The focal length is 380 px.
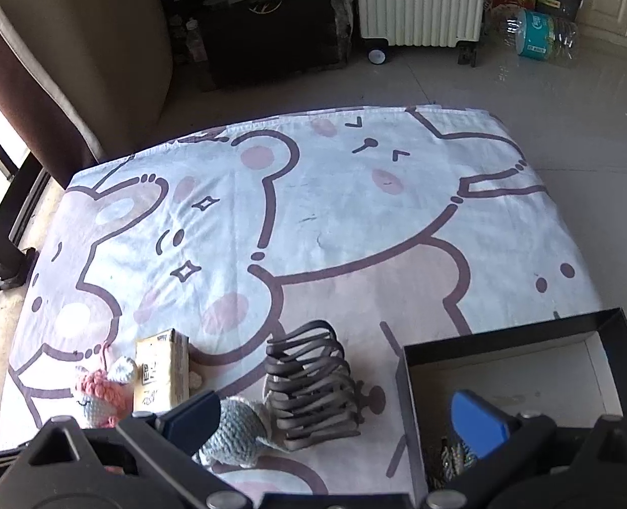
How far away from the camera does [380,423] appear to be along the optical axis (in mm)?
278

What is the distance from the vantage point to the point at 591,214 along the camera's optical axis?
0.590 m

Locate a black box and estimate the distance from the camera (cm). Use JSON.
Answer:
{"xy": [507, 349], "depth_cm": 27.3}

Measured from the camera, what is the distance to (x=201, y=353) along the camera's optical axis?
33.6 centimetres

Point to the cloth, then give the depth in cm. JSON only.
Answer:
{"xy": [331, 214], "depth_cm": 41.6}

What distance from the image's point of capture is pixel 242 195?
456 mm

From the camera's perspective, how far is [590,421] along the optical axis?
24.2cm

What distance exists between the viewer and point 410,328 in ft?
1.060

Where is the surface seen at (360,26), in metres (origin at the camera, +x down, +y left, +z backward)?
(-0.648, -0.119, -0.912)

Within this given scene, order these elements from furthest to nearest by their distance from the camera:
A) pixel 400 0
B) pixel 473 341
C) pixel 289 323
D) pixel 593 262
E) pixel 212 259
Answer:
pixel 400 0 > pixel 593 262 > pixel 212 259 > pixel 289 323 > pixel 473 341

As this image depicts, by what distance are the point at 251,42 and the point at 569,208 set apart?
0.849 m

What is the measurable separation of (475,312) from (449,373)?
6.8 cm

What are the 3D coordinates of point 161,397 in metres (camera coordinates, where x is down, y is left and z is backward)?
(0.116, 0.130, -0.281)

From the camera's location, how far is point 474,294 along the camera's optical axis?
0.335 metres

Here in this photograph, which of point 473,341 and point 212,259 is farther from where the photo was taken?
point 212,259

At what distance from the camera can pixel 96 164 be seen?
0.580m

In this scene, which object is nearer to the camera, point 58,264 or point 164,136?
point 58,264

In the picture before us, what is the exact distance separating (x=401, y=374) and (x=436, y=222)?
0.640ft

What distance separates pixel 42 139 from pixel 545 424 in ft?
2.363

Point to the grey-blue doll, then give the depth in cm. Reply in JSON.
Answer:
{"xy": [236, 429], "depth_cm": 24.2}
